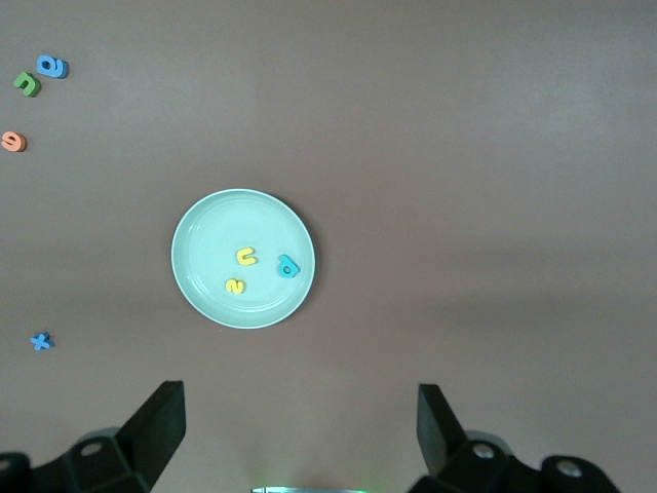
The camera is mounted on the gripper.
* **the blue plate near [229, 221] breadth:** 20 centimetres
